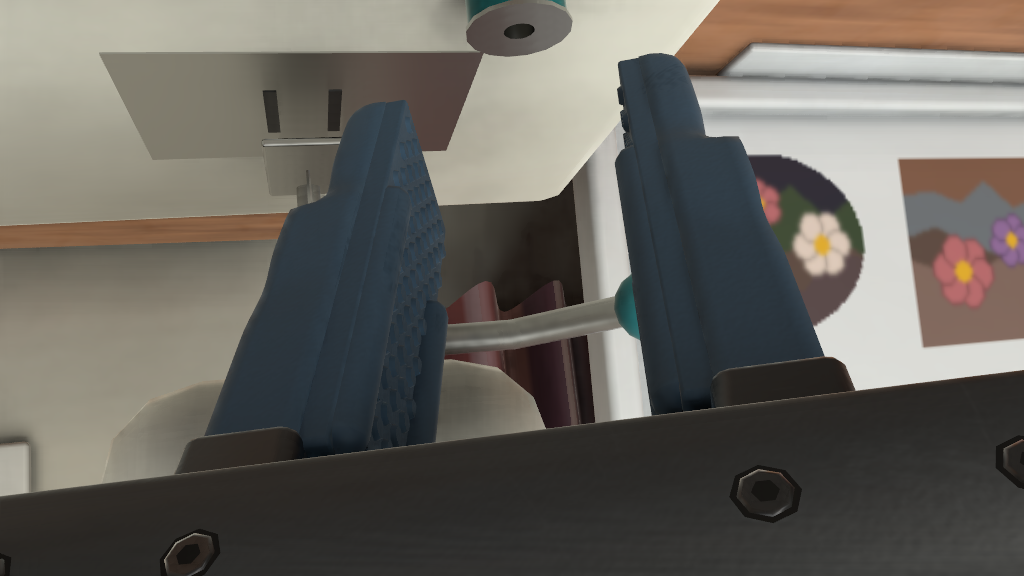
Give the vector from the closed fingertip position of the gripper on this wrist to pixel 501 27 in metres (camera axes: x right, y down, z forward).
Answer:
(-0.004, -0.025, 0.010)

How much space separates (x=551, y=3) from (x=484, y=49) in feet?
0.062

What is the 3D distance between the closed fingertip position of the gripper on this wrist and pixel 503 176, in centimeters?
13.1

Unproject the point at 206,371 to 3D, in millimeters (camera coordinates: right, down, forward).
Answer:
(-186, 51, 527)

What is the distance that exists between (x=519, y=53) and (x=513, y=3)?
0.019 m

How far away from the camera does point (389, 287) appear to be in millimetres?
108

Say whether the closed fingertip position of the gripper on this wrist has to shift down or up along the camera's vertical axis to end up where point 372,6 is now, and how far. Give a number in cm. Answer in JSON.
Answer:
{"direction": "up", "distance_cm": 3.2}

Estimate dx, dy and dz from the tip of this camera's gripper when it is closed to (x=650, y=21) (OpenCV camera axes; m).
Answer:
(0.028, -0.035, 0.039)

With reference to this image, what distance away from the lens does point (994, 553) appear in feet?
0.178

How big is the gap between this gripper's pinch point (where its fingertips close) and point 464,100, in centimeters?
7.3

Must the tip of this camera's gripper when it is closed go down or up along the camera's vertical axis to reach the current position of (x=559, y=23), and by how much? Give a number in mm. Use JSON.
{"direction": "up", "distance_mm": 26}

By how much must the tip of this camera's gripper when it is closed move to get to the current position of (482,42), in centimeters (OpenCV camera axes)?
(-0.8, -2.3, 1.5)

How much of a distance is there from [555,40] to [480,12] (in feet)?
0.062

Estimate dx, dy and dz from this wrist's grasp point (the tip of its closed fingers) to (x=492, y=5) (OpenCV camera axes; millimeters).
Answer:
(-6, -27, 5)

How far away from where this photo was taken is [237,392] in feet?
0.311

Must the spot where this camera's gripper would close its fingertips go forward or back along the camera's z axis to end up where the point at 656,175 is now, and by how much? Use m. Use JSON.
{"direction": "back", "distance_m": 0.039}

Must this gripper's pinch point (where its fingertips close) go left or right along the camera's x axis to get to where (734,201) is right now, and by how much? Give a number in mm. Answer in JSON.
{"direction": "right", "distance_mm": 24}

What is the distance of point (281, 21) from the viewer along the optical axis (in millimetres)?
173

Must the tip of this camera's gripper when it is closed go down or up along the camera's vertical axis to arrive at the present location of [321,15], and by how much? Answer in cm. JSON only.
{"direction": "up", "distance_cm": 3.0}

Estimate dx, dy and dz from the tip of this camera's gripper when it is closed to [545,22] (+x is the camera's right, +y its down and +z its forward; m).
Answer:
(0.004, -0.026, 0.010)
